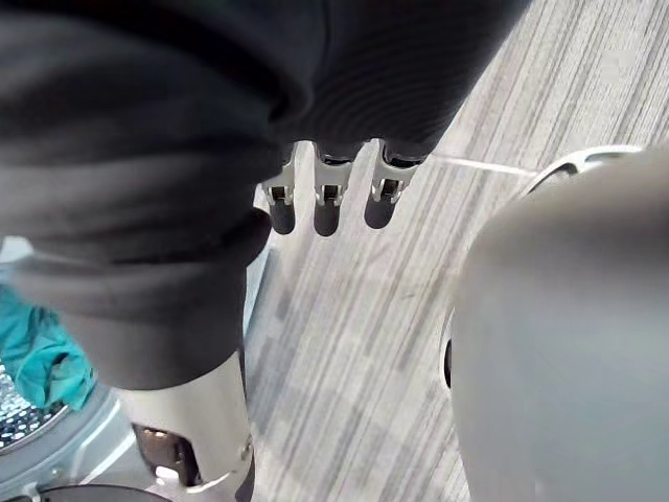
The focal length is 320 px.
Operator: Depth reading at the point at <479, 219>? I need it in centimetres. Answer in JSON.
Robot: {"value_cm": 54.0}
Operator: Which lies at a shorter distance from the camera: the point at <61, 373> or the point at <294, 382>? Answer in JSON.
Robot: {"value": "point at <61, 373>"}
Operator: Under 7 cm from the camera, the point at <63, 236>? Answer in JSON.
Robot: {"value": true}
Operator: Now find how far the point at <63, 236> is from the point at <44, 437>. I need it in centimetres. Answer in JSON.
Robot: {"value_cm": 62.5}
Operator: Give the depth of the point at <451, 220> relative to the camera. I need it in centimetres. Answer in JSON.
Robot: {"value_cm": 56.2}
